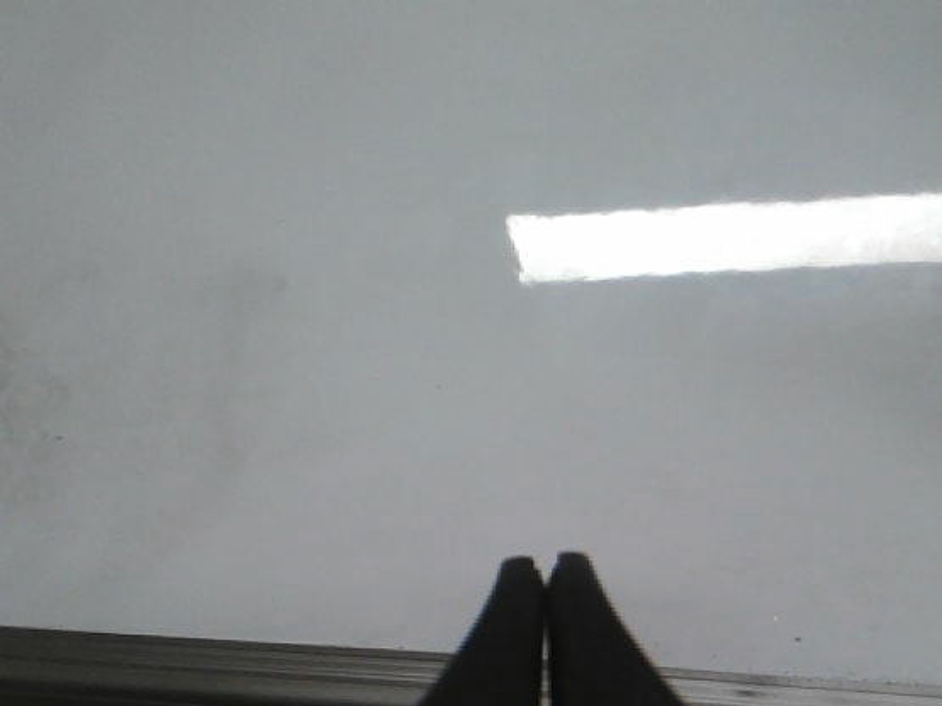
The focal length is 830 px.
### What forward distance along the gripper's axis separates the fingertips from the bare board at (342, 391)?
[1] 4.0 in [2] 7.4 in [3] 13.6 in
2

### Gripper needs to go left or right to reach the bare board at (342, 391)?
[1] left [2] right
1

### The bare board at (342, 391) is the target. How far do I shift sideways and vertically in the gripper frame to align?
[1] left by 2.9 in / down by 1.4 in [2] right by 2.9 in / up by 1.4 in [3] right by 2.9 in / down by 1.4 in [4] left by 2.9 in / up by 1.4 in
1

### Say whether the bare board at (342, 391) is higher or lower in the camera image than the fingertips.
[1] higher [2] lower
1

